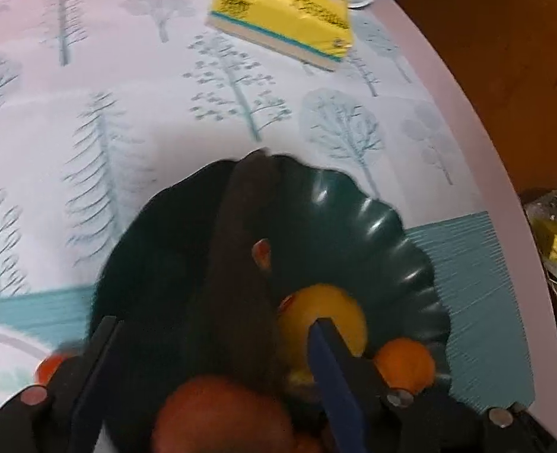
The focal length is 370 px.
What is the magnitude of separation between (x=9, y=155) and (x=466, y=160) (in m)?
0.460

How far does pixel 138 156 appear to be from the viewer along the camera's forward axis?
9.10 inches

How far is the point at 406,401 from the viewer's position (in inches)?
3.09

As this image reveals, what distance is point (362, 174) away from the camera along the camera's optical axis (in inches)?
12.12

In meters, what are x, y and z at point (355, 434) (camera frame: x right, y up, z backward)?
(0.020, -0.048, -0.074)

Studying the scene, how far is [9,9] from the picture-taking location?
23.4cm

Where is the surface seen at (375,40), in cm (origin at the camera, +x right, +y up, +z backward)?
(13.8, 24.2, -42.8)

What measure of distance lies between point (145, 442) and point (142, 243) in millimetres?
106

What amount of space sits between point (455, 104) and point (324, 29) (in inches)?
9.78

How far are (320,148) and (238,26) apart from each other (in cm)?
14.2

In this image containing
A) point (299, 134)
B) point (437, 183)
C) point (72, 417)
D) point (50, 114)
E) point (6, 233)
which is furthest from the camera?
point (437, 183)

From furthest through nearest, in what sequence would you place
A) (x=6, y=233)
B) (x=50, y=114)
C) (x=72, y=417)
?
1. (x=50, y=114)
2. (x=6, y=233)
3. (x=72, y=417)

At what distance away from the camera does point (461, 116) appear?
0.440 meters

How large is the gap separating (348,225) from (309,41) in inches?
7.28

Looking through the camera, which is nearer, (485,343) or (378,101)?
(485,343)

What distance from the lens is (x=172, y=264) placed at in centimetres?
20.0

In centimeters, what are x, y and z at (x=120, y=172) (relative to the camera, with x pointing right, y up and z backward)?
(-10.2, 3.6, -22.1)

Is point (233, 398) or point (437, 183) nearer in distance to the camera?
point (233, 398)

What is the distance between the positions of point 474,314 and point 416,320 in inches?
4.05

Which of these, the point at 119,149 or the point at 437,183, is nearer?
the point at 119,149

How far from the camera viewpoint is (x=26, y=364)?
0.506ft

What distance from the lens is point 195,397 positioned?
0.142 meters

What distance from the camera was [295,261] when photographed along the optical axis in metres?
0.241
